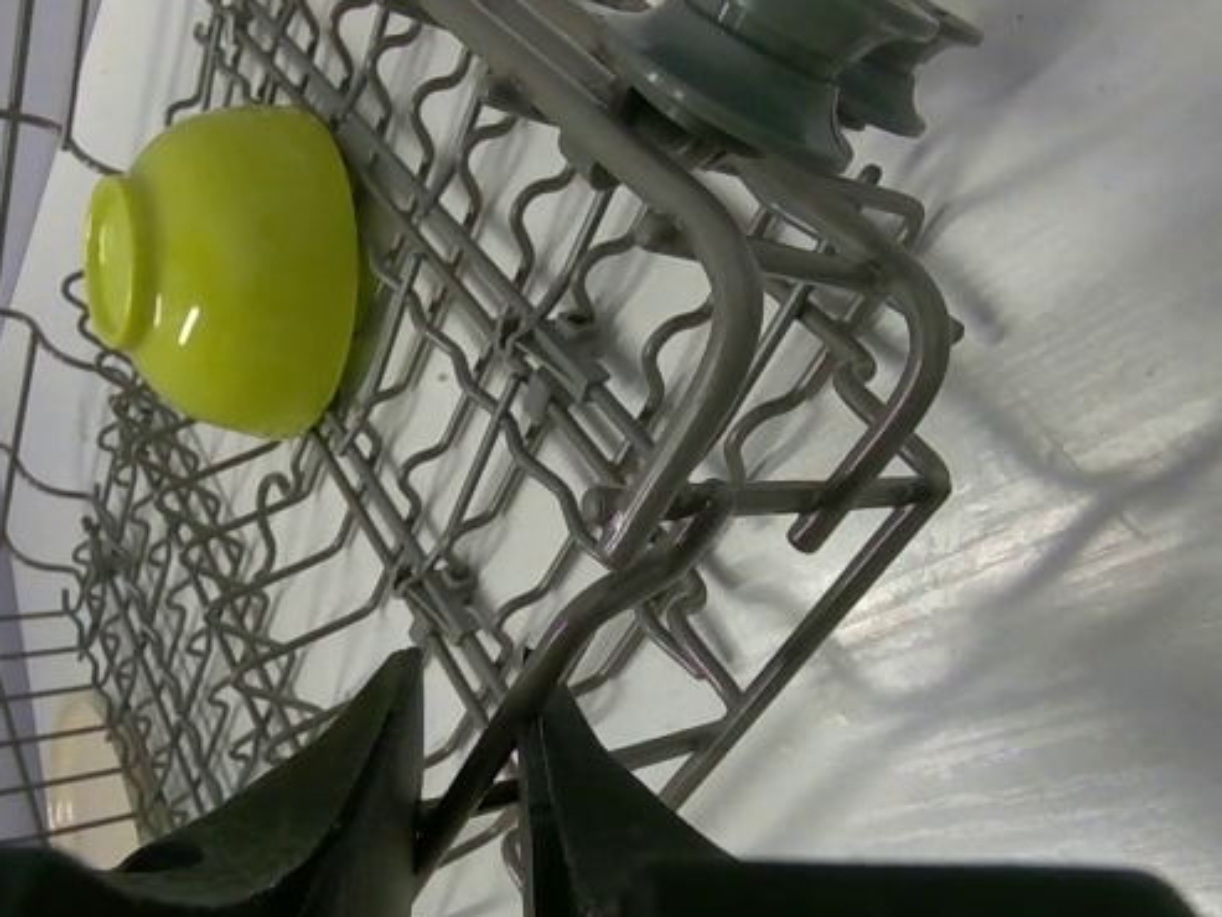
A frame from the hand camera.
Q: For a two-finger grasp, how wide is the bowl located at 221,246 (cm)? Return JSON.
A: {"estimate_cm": 8.9}
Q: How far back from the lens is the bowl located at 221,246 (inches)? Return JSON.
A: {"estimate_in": 11.1}
